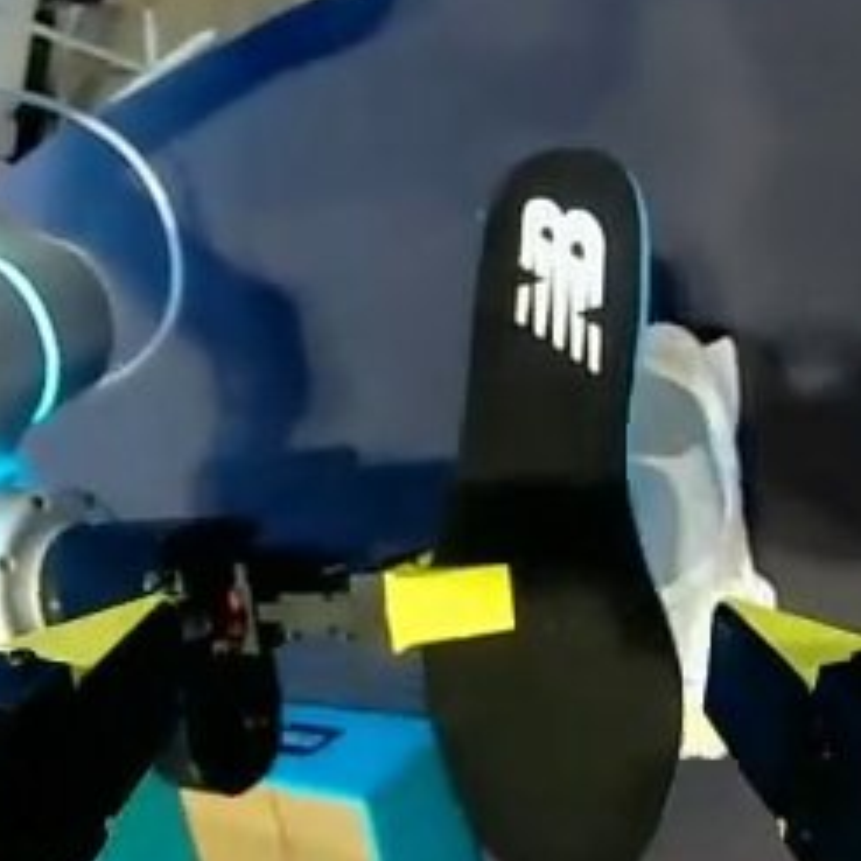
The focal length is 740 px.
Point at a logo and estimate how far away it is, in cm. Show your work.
Position in the image: (565, 243)
Edges: (557, 349), (564, 210)
Size in the image = √((564 - 557)² + (349 - 210)²) = 139 px
Actual size ≈ 4.8 cm
Depth = focal length · actual size / size in the image = 740 · 4.8 / 139 = 25.6 cm
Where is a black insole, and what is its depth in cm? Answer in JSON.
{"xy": [554, 712], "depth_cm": 21.5}
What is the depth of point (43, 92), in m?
2.10
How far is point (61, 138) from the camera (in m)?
0.81
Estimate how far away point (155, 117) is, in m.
0.73
